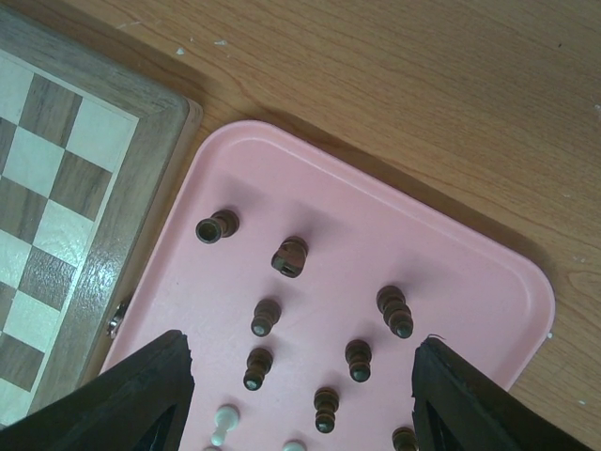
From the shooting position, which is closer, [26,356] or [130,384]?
[130,384]

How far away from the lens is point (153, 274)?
0.735 feet

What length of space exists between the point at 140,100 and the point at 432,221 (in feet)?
0.56

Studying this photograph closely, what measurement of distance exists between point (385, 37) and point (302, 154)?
0.255 ft

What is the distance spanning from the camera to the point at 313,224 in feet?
0.71

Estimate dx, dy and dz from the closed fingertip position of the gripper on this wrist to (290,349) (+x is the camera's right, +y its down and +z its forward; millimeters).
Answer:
(-7, 45, 136)

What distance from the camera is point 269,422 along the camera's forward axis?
24.1 centimetres

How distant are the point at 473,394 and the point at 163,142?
18.4 cm

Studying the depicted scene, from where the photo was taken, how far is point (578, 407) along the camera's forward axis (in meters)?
0.22

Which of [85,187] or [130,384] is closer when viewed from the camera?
[130,384]

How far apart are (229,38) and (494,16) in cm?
14.4

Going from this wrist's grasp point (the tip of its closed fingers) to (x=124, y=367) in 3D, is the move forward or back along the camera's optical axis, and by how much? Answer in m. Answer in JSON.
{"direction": "back", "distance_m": 0.027}

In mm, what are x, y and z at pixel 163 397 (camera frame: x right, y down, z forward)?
(-29, 37, 77)

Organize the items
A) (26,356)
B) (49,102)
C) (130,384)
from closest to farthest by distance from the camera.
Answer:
(130,384)
(49,102)
(26,356)

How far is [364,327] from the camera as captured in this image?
0.22 meters

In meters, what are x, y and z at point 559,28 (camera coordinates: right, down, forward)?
(0.135, -0.103, 0.191)

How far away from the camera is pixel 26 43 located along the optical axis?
194 millimetres

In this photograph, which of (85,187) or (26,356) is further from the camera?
(26,356)

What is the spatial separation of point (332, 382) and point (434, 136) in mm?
161

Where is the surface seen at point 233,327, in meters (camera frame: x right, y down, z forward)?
(-0.043, 0.065, 0.232)

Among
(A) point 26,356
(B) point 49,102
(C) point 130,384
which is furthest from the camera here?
(A) point 26,356

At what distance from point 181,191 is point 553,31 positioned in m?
0.22

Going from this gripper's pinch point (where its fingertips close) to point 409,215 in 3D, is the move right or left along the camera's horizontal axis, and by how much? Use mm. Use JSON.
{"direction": "right", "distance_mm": 61}

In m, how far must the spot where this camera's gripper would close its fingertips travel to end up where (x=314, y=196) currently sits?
0.13

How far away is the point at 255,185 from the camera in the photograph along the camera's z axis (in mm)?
216

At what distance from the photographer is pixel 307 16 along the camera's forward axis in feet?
0.66

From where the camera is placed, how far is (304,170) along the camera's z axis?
212 mm
